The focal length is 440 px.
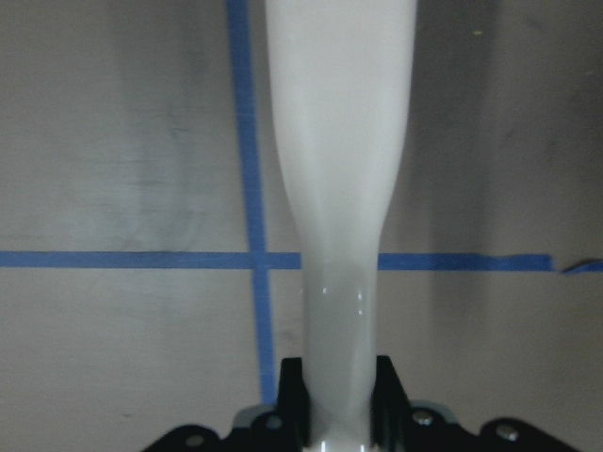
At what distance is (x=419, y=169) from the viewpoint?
0.706ft

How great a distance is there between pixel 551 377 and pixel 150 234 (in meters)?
0.24

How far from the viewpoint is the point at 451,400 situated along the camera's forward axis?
10.32 inches

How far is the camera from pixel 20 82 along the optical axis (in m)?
0.21

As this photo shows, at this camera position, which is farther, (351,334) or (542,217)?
(542,217)

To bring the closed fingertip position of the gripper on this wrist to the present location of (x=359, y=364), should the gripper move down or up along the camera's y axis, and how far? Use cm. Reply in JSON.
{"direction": "up", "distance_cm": 2.0}

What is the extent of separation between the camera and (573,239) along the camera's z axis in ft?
0.73

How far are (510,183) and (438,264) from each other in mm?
54

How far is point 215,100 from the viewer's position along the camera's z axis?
0.684 feet

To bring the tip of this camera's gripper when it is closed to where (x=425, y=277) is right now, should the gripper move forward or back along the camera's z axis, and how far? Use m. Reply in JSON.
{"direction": "forward", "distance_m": 0.075}

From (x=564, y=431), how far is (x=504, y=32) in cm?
23.7

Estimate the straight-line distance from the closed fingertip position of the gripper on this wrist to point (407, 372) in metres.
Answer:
0.11

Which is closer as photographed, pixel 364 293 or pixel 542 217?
pixel 364 293

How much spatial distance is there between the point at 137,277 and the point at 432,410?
0.18 metres

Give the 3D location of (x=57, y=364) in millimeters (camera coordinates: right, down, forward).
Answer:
(-153, 87, 266)

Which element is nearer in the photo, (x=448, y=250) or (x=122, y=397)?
(x=448, y=250)

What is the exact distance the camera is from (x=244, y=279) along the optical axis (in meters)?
0.24

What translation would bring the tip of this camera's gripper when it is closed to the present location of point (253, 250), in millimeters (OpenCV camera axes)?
(-39, -45, 75)

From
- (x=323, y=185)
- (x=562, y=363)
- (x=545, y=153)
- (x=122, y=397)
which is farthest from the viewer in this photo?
(x=122, y=397)

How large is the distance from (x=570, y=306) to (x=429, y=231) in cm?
9.1

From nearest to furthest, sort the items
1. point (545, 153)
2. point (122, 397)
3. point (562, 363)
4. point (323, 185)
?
point (323, 185) → point (545, 153) → point (562, 363) → point (122, 397)

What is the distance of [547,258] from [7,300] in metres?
0.30

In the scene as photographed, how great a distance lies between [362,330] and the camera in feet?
0.40

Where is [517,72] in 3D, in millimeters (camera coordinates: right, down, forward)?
(96, -69, 198)

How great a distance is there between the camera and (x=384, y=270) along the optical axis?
235 mm

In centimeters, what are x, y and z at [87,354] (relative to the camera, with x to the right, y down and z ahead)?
(-13.3, 8.0, 26.3)

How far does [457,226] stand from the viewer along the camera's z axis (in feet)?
0.74
